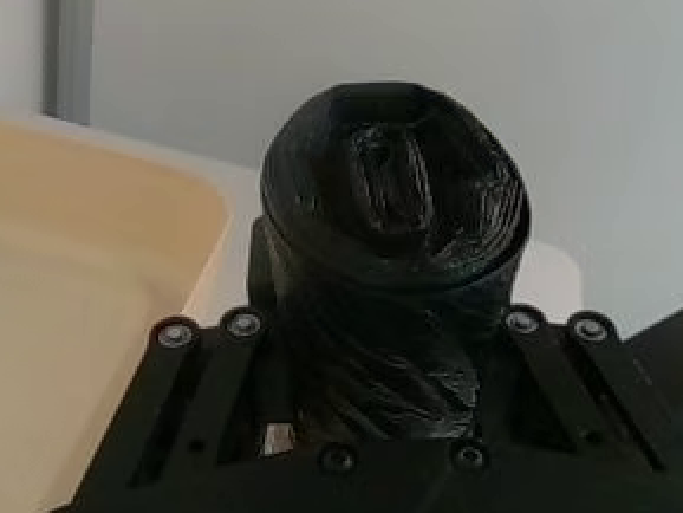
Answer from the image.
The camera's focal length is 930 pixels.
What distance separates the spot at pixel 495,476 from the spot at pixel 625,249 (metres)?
0.811
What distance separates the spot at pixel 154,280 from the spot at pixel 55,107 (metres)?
0.353
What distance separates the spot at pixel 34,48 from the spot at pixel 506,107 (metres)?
0.434
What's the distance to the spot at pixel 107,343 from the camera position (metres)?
0.583
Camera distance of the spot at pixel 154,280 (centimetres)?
63.9
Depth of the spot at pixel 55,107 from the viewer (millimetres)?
912
